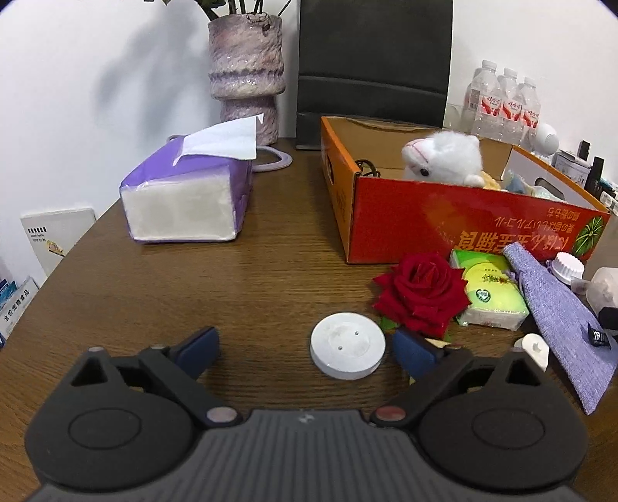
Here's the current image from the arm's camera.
The point at (x=421, y=82) nearer to the lens than the point at (x=82, y=312)? Yes or no? no
I need the actual distance from the point at (x=370, y=87) to the point at (x=120, y=148), not the on-screen one. Use centimetres. No need to be exact. Leave out the unit. 58
Which is further off, the point at (x=120, y=148) or the point at (x=370, y=87)? point at (x=120, y=148)
